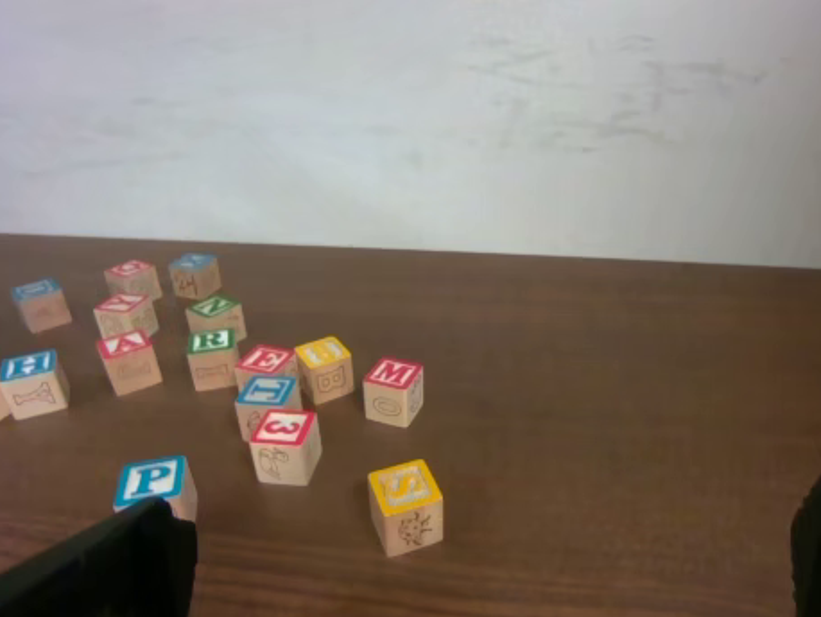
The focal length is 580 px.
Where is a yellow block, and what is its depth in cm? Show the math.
Pixel: (402, 483)
Edge pixels: (378, 495), (432, 477)
Size in pixels = √((432 - 378)² + (495 - 477)²) = 57 px
True size ≈ 2.9 cm
Depth = focal length · true size / size in pixels = 580 · 2.9 / 57 = 29.5 cm
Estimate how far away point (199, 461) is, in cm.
34.9
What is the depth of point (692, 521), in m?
0.32
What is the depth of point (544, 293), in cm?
55.4
